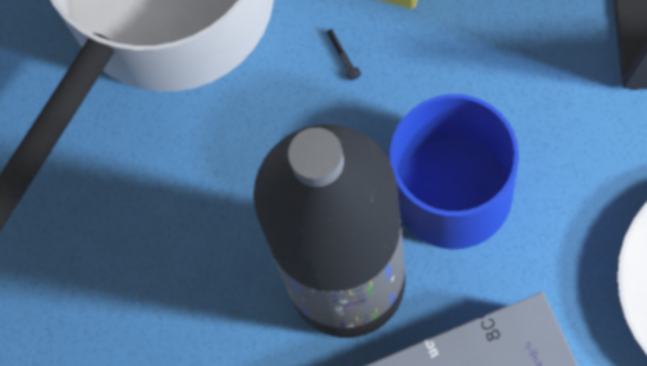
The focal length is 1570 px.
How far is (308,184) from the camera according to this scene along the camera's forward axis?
892mm

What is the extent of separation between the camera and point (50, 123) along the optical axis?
1.117 m

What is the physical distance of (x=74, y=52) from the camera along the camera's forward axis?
4.097ft

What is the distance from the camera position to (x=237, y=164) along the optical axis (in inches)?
47.70

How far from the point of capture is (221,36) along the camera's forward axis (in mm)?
1166

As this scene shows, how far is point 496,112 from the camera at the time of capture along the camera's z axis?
1110 millimetres

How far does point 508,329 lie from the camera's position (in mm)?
1095

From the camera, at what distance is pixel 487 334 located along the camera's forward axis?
3.593ft

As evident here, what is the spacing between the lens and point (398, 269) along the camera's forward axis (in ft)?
3.533
